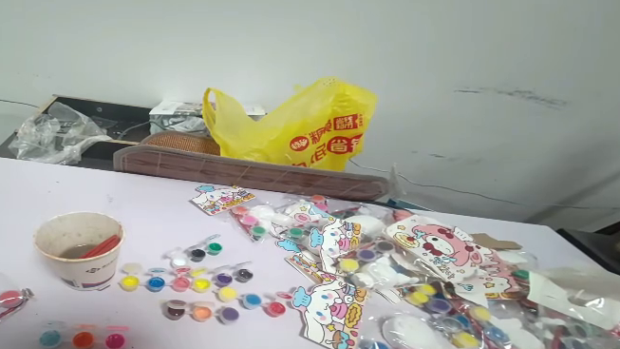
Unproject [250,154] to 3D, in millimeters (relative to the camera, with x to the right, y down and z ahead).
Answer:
(-105, -52, 575)

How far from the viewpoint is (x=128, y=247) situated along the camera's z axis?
28.7 centimetres

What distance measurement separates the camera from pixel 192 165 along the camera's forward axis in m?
0.413

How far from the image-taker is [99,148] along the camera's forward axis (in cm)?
58.9

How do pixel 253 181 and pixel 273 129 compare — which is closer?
pixel 253 181

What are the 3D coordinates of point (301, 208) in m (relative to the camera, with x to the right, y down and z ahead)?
(-0.010, 0.062, 0.460)

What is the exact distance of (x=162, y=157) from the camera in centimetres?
39.4

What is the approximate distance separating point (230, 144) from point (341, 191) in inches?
8.89

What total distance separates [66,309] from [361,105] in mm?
632

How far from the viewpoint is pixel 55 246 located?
20.4 centimetres

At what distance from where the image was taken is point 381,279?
1.196 ft

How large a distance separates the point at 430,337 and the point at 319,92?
0.506 meters

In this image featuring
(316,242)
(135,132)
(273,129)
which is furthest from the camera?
(135,132)

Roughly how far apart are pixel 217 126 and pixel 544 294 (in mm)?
549

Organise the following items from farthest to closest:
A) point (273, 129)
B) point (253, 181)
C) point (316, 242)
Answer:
1. point (273, 129)
2. point (253, 181)
3. point (316, 242)

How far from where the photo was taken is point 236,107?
61.6 centimetres

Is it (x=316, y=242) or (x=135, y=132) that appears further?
(x=135, y=132)

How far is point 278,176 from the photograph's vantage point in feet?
1.544

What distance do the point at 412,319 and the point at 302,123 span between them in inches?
17.37

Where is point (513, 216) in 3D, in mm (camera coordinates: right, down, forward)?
(800, 264, 1683)

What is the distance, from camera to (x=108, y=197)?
34.5cm

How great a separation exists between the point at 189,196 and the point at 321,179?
0.664 feet
